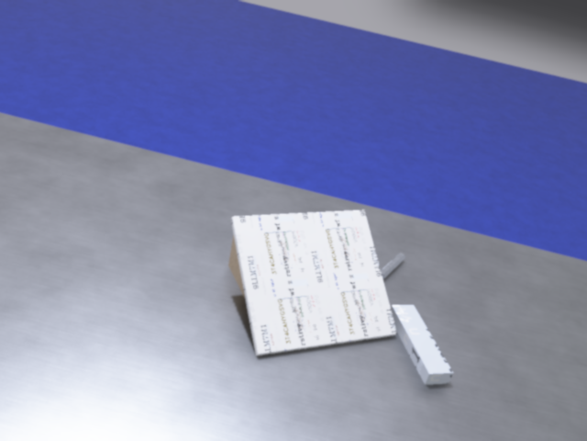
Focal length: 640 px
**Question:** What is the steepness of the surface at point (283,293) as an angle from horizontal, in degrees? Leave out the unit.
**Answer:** 34

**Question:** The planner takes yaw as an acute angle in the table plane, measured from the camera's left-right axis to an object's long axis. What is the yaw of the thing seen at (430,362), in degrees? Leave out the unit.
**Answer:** 77

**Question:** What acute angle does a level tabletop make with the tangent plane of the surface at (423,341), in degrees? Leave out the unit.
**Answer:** 0

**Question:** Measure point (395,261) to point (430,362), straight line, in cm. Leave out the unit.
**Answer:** 14.9

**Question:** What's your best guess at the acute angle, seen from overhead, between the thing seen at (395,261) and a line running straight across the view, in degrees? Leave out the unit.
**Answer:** 56

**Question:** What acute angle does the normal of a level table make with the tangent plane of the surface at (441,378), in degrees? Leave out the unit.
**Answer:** 1

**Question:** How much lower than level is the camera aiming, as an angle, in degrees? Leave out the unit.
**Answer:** 31

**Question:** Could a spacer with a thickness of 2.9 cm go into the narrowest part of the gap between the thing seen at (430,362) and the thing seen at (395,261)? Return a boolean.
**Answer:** true

